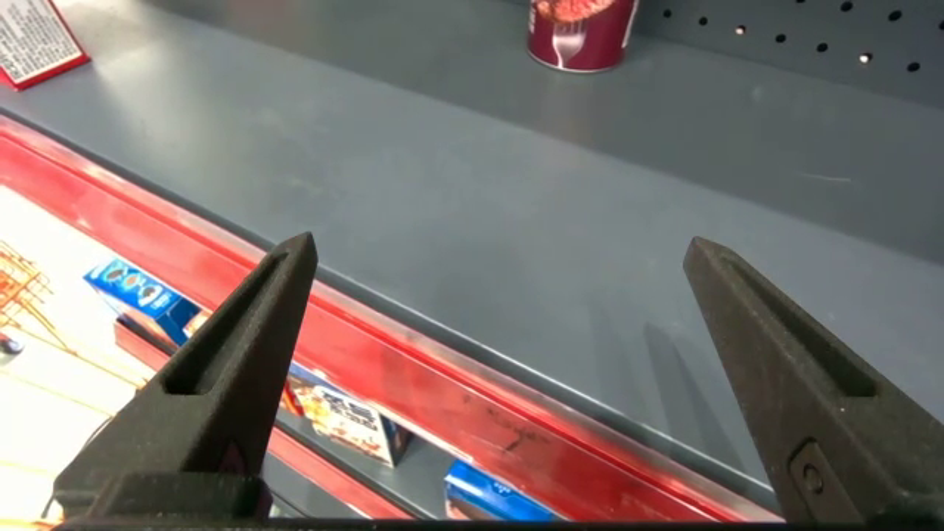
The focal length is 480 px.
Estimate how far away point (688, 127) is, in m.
0.305
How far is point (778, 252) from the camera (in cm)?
23.5
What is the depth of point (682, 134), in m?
0.300
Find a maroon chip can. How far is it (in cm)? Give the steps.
Location: (578, 28)
Endpoints: (530, 36), (629, 36)
Span in pixels = 629 − 530 = 99 px
Physical span ≈ 7.1 cm
Depth = focal length × physical span / span in pixels = 480 × 7.1 / 99 = 34.4 cm
